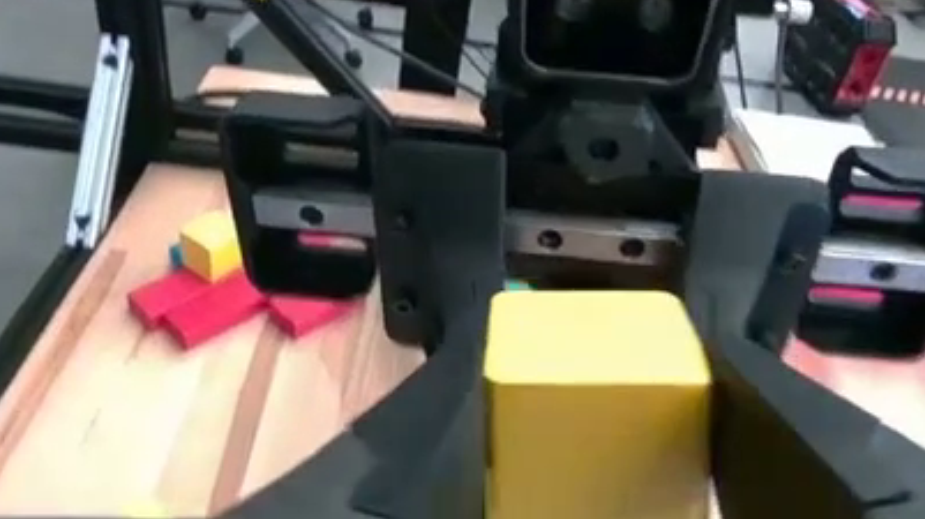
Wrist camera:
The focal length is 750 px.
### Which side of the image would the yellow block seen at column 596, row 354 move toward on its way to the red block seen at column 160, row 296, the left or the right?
left

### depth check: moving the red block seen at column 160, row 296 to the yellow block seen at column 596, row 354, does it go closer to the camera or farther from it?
closer

